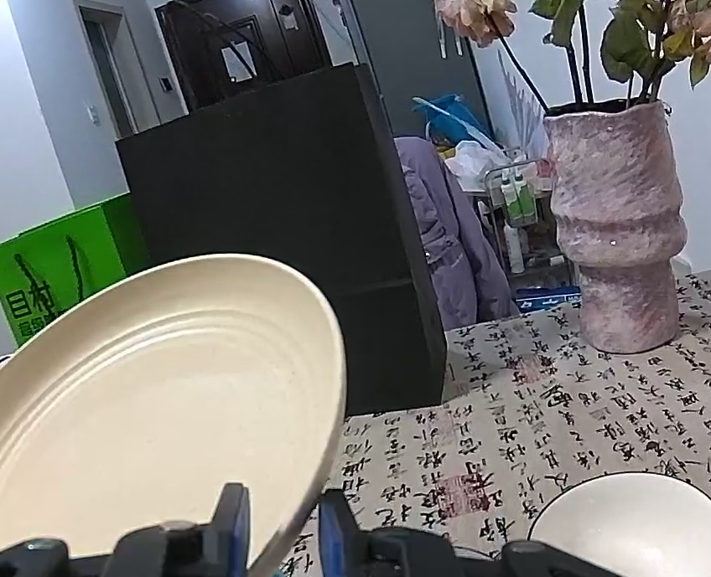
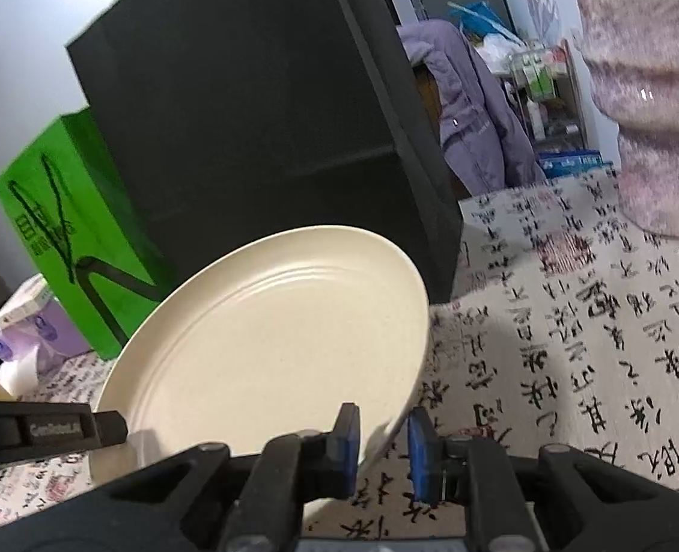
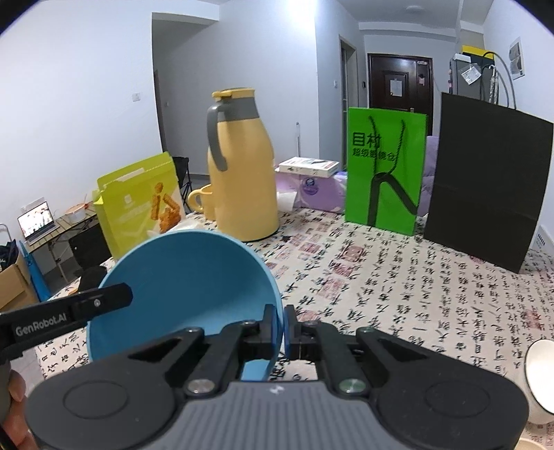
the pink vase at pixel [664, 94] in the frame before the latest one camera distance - 9 inches
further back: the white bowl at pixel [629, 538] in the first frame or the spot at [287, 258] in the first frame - The spot at [287, 258] in the first frame
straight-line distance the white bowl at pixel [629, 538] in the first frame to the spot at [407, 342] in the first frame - 12 inches
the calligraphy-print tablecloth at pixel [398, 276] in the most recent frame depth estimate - 17 inches
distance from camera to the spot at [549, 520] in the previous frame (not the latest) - 3 inches
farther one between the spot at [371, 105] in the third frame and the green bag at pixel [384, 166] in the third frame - The spot at [371, 105] in the third frame
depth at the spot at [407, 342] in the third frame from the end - 23 inches
